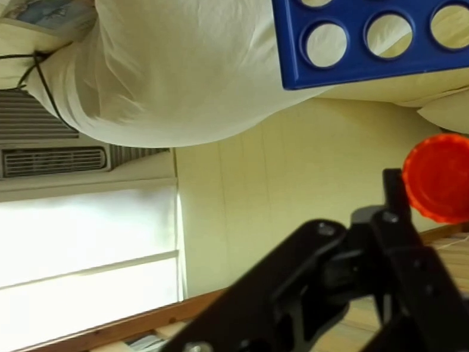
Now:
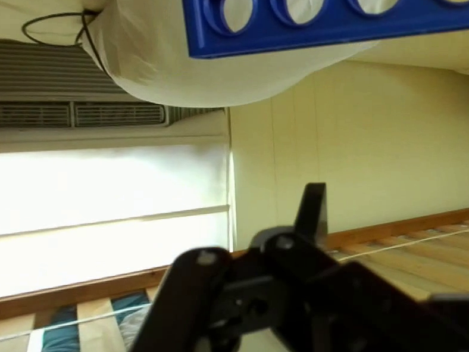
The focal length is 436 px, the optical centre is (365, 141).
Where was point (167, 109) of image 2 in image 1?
[109, 153]
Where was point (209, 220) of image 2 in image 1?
[157, 267]
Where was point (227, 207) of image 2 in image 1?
[175, 253]
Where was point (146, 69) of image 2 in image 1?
[130, 109]
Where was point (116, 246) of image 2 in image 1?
[53, 307]
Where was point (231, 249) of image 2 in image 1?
[182, 297]
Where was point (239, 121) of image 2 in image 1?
[186, 162]
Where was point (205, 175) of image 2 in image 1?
[151, 220]
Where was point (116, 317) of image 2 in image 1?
out of view
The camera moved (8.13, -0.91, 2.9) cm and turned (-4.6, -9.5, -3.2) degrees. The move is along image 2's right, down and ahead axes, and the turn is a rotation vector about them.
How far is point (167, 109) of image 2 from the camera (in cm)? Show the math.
Same point in image 1: (109, 153)
Lens distortion: small
Without the rotation = (109, 153) rotated by (4.6, 9.5, 3.2) degrees = (199, 107)
Parallax in x = 199 − 167 = 32 px
Pixels from centre = 199 − 365 = -166 px
Depth = (focal length × move right − pixels from centre × move ahead) ÷ parallax = (436 × 8.13 − (-166) × 2.9) ÷ 32 = (3544.68 − (-481.4)) ÷ 32 = 4026.08 ÷ 32 = 125.8 cm
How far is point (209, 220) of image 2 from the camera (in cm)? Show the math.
Same point in image 1: (157, 267)
Lens distortion: small
Without the rotation = (157, 267) rotated by (4.6, 9.5, 3.2) degrees = (238, 214)
Parallax in x = 238 − 209 = 29 px
Pixels from centre = 238 − 365 = -127 px
Depth = (focal length × move right − pixels from centre × move ahead) ÷ parallax = (436 × 8.13 − (-127) × 2.9) ÷ 29 = (3544.68 − (-368.3)) ÷ 29 = 3912.98 ÷ 29 = 134.9 cm
